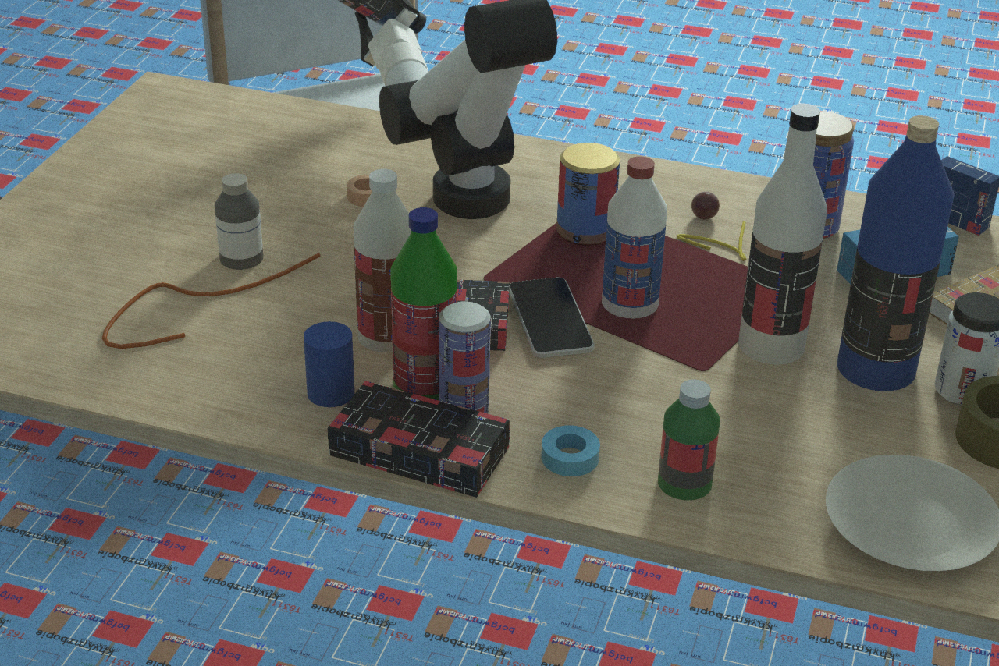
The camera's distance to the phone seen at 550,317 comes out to 6 ft.
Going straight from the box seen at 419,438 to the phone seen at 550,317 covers 1 ft.
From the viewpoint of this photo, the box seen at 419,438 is 5 ft away.
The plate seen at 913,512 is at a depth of 5 ft.
